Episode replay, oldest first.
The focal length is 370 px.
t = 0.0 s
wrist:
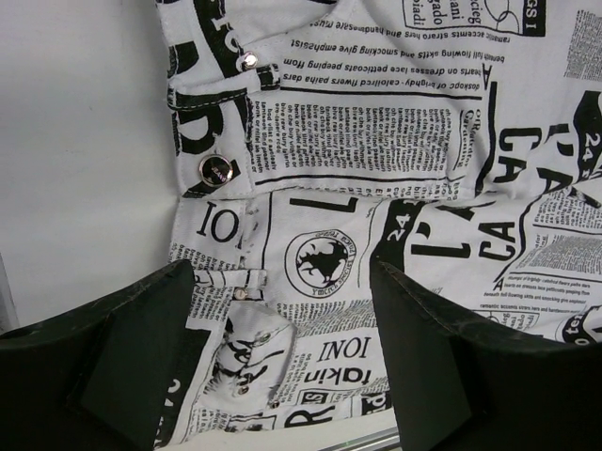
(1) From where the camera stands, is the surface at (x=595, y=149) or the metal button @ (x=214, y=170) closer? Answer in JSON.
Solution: {"estimate": "metal button @ (x=214, y=170)"}
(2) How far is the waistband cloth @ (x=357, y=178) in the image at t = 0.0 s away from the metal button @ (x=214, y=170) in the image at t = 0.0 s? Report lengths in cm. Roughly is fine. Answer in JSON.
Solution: {"estimate_cm": 8}
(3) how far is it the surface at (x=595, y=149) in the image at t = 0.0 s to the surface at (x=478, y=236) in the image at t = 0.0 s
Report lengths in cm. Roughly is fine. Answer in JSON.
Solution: {"estimate_cm": 11}
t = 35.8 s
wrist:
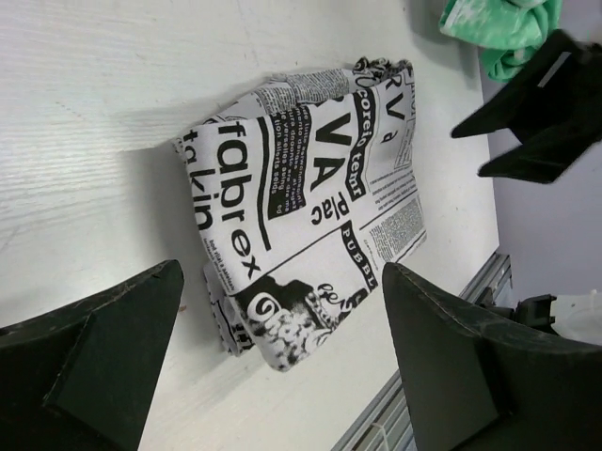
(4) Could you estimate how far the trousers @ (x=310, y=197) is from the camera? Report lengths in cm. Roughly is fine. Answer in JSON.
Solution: {"estimate_cm": 30}
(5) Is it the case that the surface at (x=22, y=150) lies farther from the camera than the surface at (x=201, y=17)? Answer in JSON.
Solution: {"estimate": false}
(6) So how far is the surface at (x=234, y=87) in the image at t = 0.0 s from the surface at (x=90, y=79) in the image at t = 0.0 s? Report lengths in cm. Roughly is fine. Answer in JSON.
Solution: {"estimate_cm": 7}
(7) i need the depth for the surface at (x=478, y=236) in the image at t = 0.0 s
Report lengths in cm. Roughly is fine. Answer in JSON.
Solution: {"estimate_cm": 29}
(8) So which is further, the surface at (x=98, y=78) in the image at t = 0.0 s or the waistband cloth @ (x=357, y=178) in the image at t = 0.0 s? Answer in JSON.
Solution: {"estimate": "waistband cloth @ (x=357, y=178) in the image at t = 0.0 s"}
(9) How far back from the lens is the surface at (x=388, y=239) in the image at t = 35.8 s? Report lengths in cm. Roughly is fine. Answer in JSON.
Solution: {"estimate_cm": 38}
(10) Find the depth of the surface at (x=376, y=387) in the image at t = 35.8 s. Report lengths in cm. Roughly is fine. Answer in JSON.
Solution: {"estimate_cm": 45}
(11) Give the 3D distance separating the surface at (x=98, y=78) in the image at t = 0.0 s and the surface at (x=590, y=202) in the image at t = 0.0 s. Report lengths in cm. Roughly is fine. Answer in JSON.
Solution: {"estimate_cm": 40}
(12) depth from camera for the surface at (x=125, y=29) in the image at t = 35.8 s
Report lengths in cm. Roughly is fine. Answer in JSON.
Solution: {"estimate_cm": 23}
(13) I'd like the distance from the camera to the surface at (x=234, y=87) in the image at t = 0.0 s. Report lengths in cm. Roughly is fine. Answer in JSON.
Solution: {"estimate_cm": 18}
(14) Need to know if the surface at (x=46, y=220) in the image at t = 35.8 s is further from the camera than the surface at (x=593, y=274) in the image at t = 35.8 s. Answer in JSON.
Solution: {"estimate": false}
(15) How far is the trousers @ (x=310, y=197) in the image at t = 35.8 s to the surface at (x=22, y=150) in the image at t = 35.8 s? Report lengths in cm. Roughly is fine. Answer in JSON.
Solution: {"estimate_cm": 19}
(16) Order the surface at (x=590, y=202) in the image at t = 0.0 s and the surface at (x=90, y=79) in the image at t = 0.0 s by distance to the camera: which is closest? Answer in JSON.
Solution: {"estimate": "surface at (x=90, y=79) in the image at t = 0.0 s"}
